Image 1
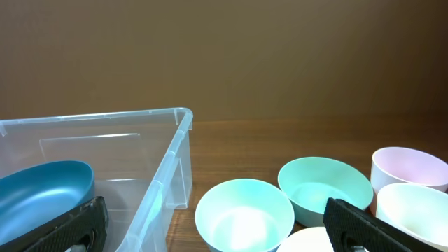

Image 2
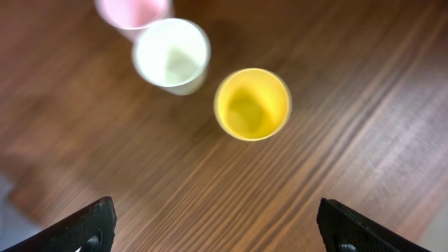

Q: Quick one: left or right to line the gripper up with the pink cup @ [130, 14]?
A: left
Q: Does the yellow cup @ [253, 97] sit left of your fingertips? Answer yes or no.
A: no
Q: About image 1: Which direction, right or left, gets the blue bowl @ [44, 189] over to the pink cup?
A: right
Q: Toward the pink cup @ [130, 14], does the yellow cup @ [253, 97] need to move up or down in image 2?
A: up
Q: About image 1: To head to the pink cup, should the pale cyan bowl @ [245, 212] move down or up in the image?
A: up
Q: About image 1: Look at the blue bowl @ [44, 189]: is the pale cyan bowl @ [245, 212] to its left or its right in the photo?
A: right
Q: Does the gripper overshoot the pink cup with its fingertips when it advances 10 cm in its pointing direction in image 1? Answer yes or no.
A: no
